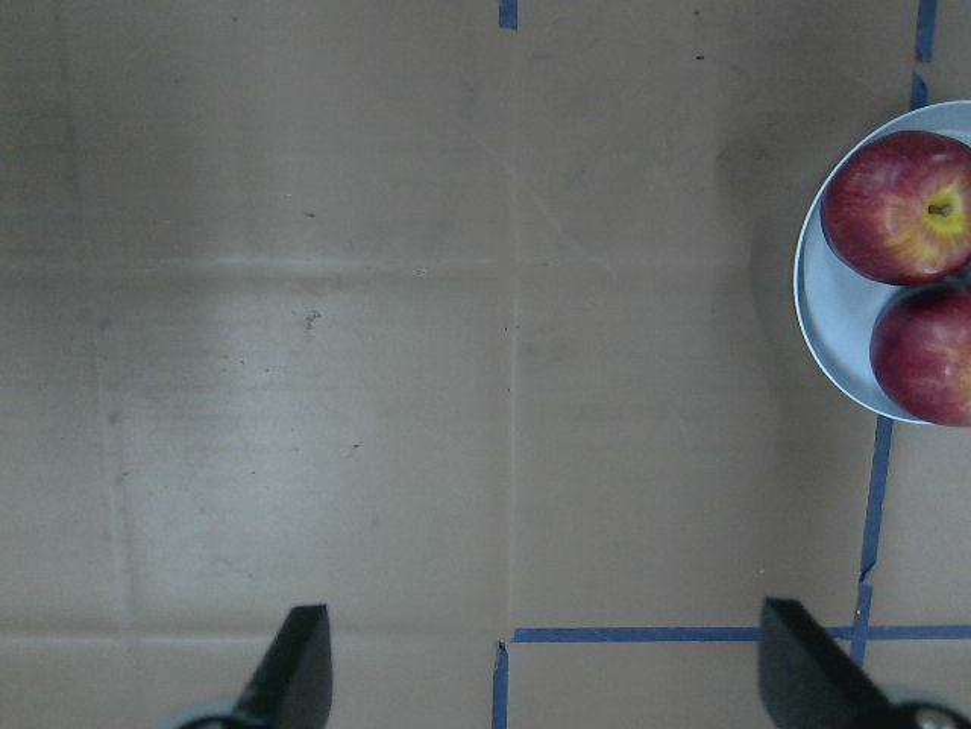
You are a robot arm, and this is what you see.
Which direction of camera yaw, left or right, would take the apple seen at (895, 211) farther from the middle of the image?
left
If only the left half of the picture were kept, would the apple be cropped out?
yes
